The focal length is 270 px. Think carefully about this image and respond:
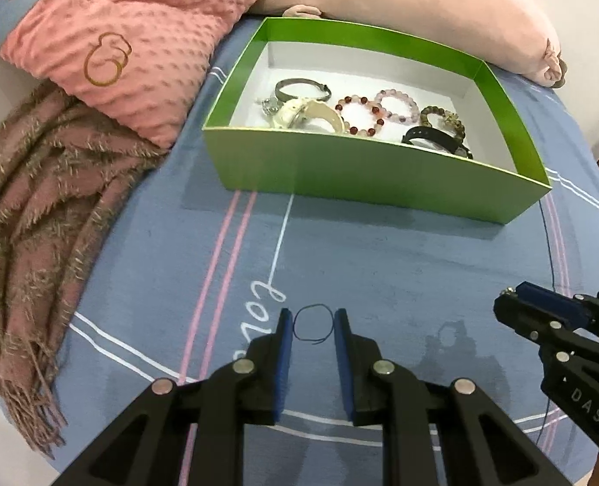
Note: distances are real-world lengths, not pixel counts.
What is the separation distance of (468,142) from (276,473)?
0.37 m

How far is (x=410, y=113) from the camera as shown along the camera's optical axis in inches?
10.23

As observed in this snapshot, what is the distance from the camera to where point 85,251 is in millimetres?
178

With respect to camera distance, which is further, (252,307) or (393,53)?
(393,53)

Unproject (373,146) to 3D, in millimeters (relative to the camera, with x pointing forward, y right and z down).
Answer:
(153, 45, -60)

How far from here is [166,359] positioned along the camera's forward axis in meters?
0.17

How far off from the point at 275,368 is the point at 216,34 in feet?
1.35

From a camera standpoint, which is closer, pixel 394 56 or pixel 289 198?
pixel 289 198

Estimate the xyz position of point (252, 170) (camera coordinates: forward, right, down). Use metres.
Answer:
(0.191, -0.035, -0.054)

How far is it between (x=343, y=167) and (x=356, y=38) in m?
0.20

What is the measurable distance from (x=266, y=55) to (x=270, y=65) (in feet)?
0.07

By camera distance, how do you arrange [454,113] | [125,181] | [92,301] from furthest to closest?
[454,113] → [125,181] → [92,301]

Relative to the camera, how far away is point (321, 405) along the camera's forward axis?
157 mm

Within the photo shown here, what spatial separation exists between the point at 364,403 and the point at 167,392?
0.06 meters

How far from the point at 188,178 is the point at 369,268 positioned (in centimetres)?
17.3

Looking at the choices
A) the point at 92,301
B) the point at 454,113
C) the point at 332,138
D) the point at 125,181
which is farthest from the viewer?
the point at 454,113

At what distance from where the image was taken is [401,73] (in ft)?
0.89

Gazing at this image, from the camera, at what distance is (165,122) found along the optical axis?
0.21 metres

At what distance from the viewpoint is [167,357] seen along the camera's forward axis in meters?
0.17

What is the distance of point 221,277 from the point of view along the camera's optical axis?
7.51 inches

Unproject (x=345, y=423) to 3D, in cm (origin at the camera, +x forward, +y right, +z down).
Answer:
(15.1, 3.0, 12.3)

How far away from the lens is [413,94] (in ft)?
0.91

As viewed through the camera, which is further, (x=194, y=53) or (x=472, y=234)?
(x=194, y=53)
